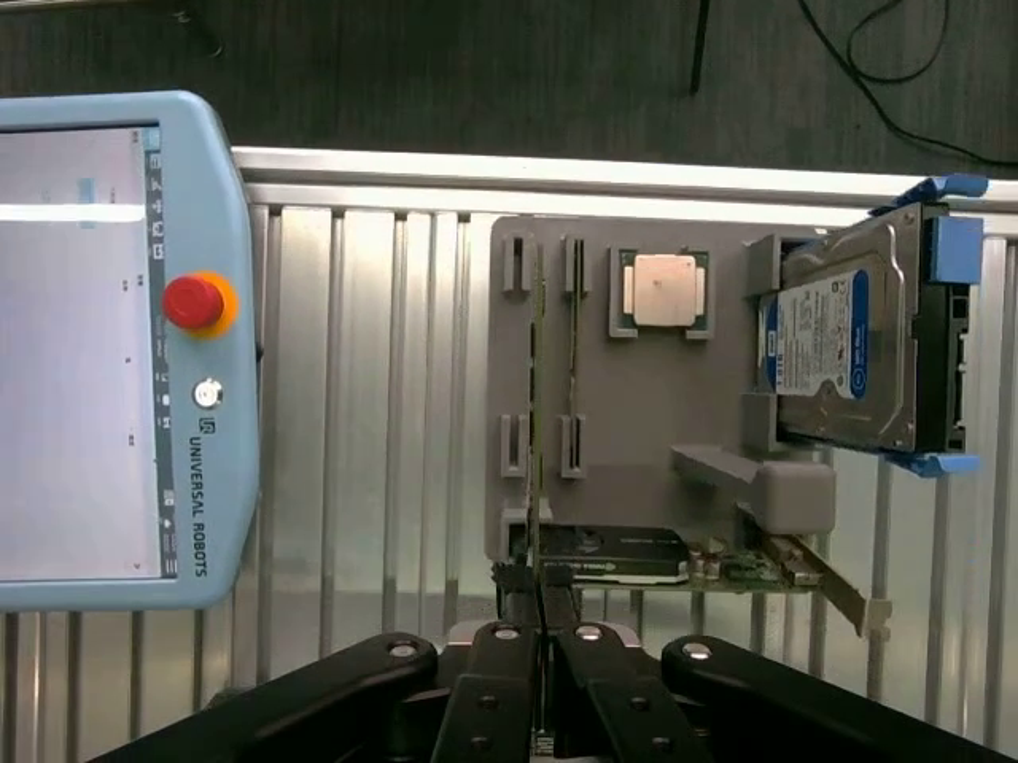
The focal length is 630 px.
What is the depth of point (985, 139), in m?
1.264
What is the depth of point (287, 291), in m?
0.393
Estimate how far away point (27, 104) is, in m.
0.351
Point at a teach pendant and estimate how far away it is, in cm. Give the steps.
Location: (112, 348)
Endpoints: (130, 92), (130, 611)
Apparent size = 611 - 92 = 519 px
Actual size ~ 29.5 cm
Distance from the camera = focal length * actual size / apparent size = 630 * 29.5 / 519 = 35.8 cm
